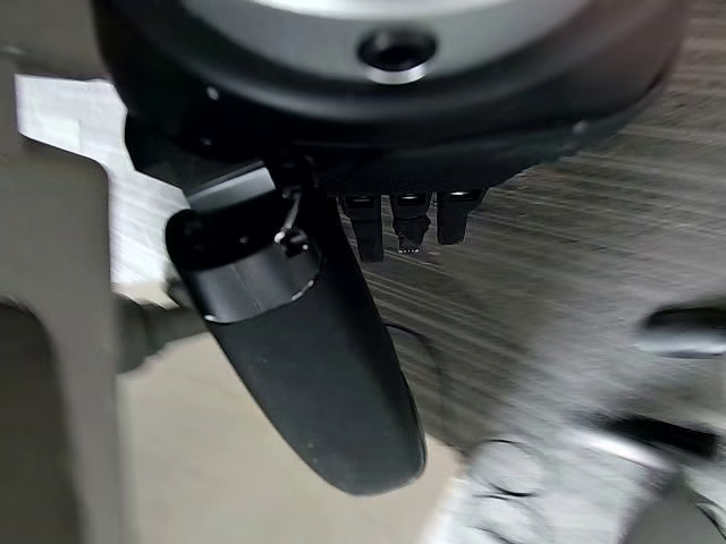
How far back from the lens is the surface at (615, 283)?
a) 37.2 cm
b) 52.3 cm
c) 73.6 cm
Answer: b
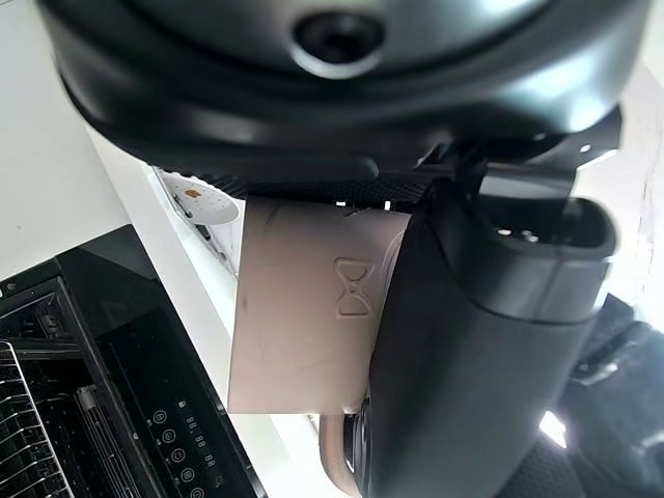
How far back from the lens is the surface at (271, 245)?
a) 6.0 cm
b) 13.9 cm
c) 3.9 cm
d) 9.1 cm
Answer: d
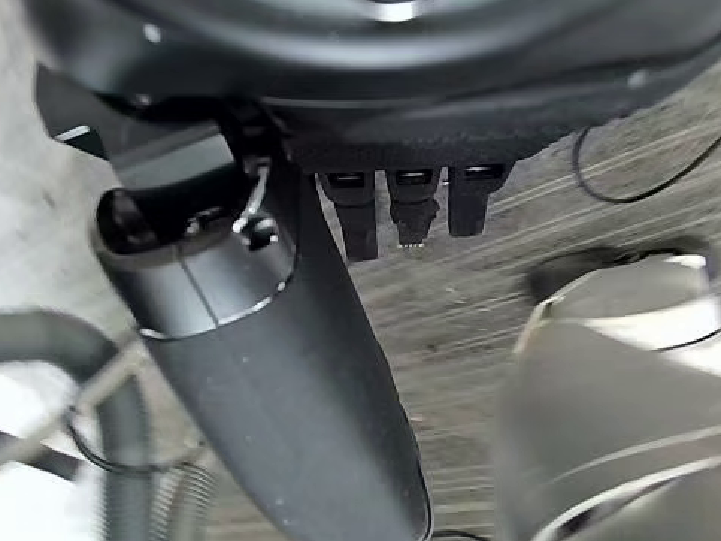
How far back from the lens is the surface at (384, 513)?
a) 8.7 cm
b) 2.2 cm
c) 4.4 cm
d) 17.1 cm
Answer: a
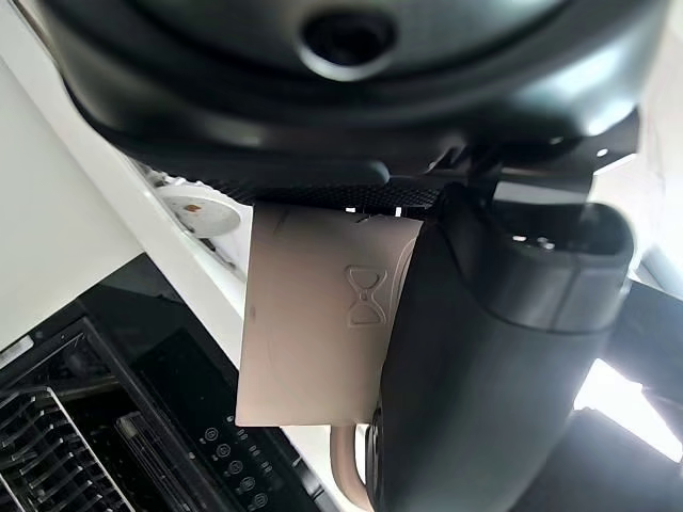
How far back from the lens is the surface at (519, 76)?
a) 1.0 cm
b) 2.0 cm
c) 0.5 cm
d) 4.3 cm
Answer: d
